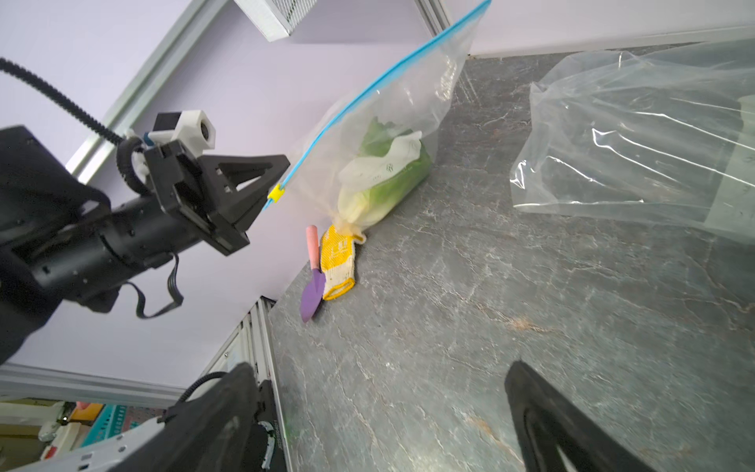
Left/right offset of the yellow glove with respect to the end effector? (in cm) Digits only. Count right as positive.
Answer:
-8.6
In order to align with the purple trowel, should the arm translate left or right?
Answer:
left
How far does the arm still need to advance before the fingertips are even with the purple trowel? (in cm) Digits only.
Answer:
35.0
